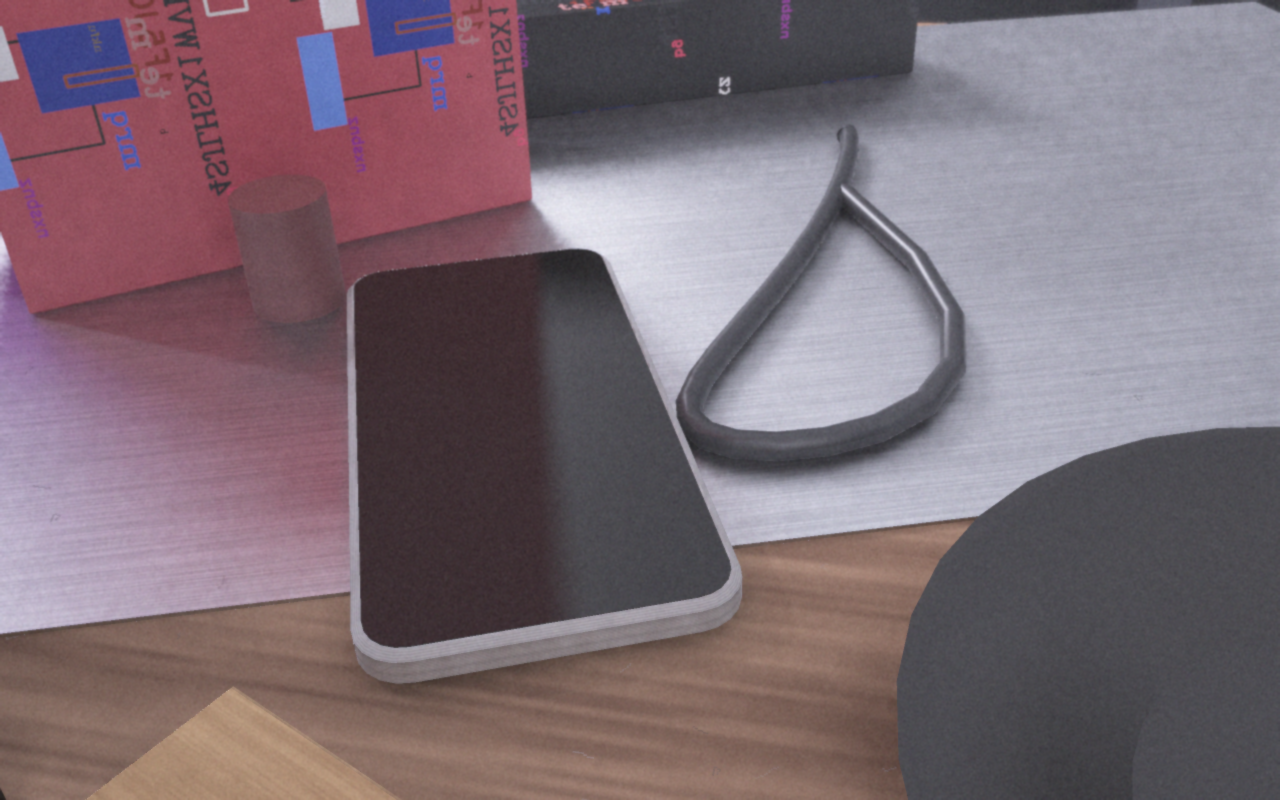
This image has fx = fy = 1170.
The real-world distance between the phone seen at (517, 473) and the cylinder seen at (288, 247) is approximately 10.3 cm.
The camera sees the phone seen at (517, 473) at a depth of 23.8 cm.
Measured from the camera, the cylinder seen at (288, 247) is 29.8 cm away.
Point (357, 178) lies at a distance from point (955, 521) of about 20.0 cm.
